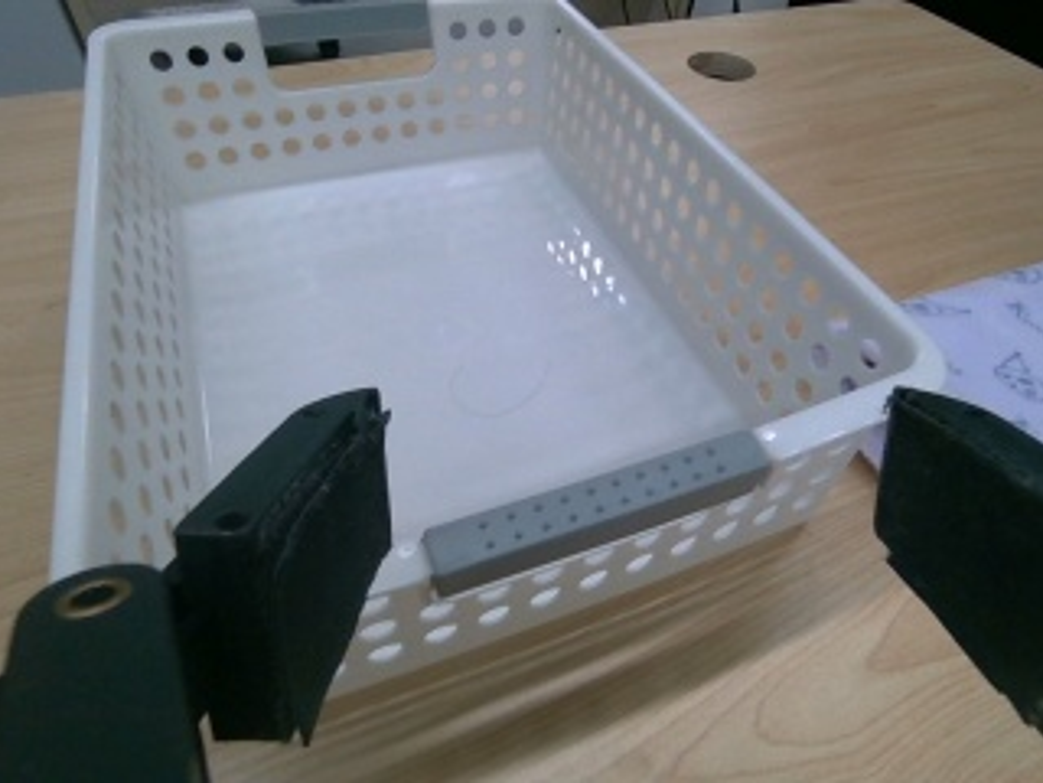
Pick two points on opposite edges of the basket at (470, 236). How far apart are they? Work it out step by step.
Real span ≈ 21.8 cm
Edges: (70, 347), (930, 347)
Apparent span = 930 - 70 = 860 px
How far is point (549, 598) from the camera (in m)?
0.200
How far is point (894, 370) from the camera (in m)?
0.197
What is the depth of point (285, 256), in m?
0.324
